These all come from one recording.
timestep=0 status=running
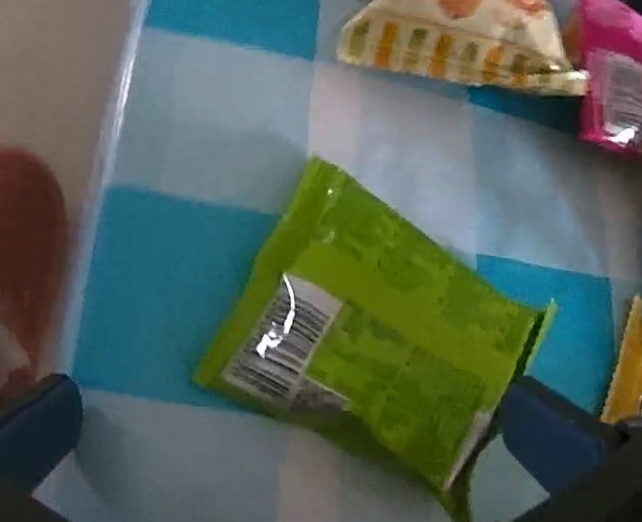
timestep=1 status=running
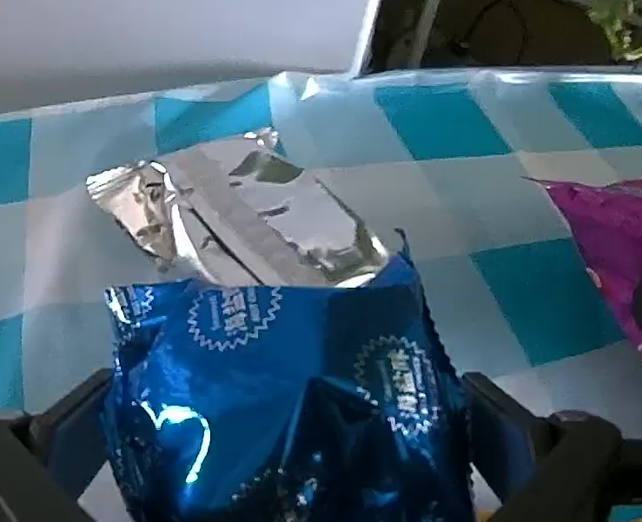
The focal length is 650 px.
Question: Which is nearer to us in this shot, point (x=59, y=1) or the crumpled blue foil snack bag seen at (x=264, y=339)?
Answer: crumpled blue foil snack bag seen at (x=264, y=339)

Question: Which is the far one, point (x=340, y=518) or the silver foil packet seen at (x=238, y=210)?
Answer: silver foil packet seen at (x=238, y=210)

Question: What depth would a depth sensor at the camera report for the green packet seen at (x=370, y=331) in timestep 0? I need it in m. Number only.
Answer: 0.161

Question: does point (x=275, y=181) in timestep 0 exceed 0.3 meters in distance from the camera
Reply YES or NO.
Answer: NO

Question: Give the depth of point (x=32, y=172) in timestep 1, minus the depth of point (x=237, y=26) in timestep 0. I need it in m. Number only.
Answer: 0.042

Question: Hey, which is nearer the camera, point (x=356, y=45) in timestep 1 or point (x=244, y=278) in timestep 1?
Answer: point (x=244, y=278) in timestep 1

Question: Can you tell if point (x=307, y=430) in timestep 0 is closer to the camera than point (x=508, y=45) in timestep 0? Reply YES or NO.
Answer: YES

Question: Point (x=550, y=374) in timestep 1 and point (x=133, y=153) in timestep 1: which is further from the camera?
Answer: point (x=133, y=153) in timestep 1

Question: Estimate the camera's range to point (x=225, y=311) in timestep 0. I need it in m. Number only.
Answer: 0.167

